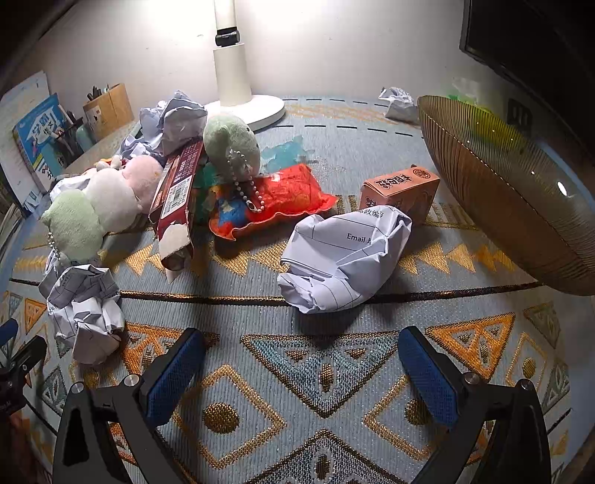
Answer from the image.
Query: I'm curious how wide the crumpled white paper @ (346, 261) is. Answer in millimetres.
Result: Around 59 millimetres, I'd say.
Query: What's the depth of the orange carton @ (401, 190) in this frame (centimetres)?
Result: Close to 11.3 centimetres.
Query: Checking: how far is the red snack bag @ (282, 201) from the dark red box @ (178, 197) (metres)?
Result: About 0.065 metres, straight-line.
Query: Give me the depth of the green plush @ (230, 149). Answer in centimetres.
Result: The camera is 11.7 centimetres from the green plush @ (230, 149).
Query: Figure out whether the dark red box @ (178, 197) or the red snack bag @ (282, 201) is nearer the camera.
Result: The dark red box is closest.
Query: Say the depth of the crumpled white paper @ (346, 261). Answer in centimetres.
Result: About 11.6 centimetres from the camera.
